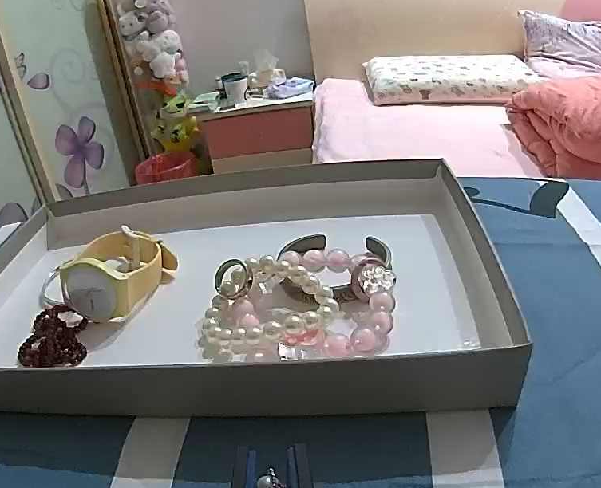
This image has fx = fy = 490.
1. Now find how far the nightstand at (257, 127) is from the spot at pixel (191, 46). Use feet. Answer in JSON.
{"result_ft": 1.8}
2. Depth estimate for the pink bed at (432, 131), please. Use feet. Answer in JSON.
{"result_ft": 4.6}
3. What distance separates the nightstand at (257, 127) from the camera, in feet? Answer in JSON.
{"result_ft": 6.2}
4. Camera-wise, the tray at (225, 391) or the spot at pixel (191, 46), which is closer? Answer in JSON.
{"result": "tray at (225, 391)"}
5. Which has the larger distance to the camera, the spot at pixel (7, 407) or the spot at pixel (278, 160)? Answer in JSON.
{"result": "spot at pixel (278, 160)"}
